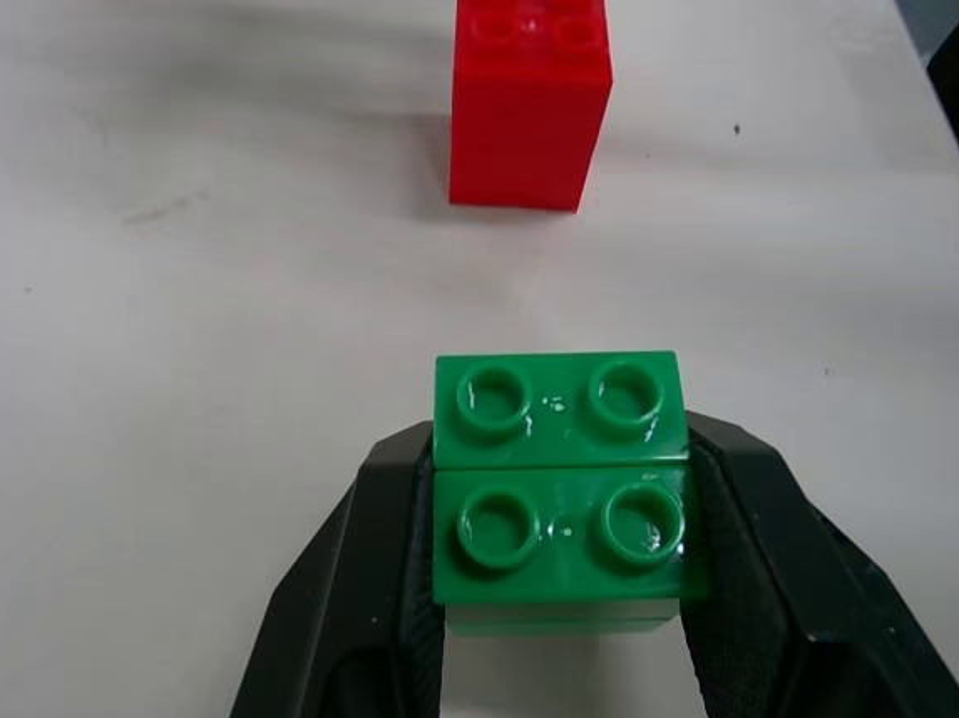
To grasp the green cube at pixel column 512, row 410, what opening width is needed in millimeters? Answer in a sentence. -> A grasp on the green cube at pixel column 512, row 410 requires a jaw opening of about 15 millimetres.
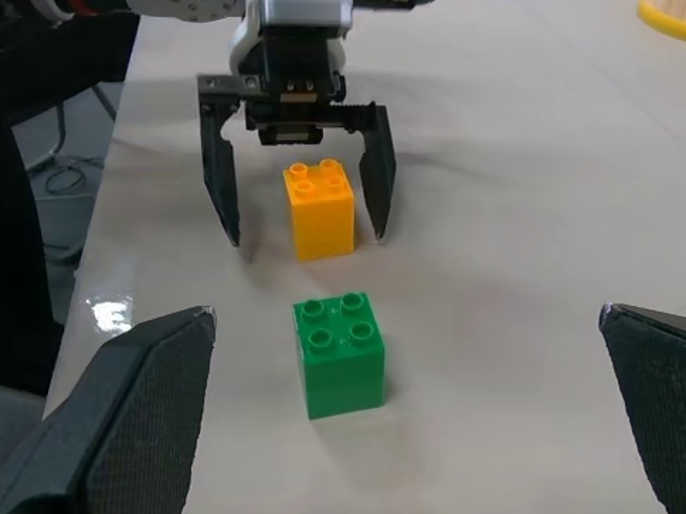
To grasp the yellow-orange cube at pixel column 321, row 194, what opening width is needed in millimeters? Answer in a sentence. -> A grasp on the yellow-orange cube at pixel column 321, row 194 requires a jaw opening of about 30 millimetres.
